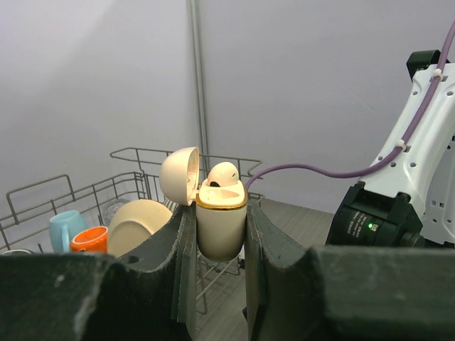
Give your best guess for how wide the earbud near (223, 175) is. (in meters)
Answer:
It's about 0.015 m across.
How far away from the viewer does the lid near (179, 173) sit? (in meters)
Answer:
I'd estimate 0.123 m.
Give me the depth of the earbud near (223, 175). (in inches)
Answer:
Approximately 5.3 in.
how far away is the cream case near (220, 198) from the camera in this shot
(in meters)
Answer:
0.119 m.
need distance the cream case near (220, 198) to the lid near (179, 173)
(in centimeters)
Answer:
It comes to 2.1 cm.
